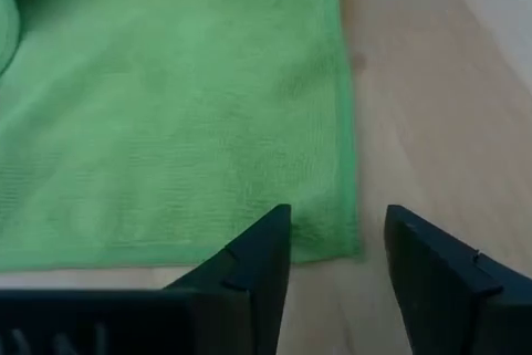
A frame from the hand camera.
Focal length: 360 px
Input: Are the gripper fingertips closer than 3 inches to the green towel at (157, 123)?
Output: Nope
